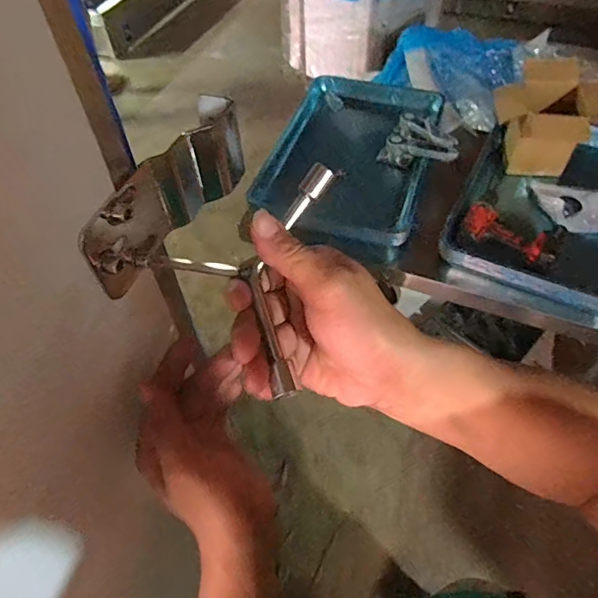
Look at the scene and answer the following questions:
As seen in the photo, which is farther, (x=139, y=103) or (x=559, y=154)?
(x=139, y=103)

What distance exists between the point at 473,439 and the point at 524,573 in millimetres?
1272

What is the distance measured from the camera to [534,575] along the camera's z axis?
1278 mm

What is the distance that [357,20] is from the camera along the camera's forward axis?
2167 millimetres

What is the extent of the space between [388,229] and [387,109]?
1.641 ft

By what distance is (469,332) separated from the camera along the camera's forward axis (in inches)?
62.28

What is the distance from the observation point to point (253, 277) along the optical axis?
0.278 metres

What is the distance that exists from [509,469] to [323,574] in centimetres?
108.8

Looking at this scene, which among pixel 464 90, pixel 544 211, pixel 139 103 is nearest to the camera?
pixel 544 211

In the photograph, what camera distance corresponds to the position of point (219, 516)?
0.286 m

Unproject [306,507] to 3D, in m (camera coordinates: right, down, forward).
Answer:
(0.021, 0.582, 1.323)

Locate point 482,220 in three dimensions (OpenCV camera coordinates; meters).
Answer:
(0.403, -0.172, 1.042)

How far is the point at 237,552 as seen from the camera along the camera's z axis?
290 mm

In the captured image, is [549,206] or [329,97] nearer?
[549,206]

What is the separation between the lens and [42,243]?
252 millimetres

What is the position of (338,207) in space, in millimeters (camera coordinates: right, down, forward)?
(98, -227, 1177)

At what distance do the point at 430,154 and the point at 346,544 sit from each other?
106.4 cm

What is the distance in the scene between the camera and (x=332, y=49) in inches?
93.02

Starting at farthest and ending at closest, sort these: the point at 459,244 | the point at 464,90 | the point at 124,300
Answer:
1. the point at 464,90
2. the point at 459,244
3. the point at 124,300

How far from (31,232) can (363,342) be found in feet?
0.602

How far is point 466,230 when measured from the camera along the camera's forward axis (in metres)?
1.025

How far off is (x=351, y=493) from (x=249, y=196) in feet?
3.003

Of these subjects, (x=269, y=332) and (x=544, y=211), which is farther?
(x=544, y=211)
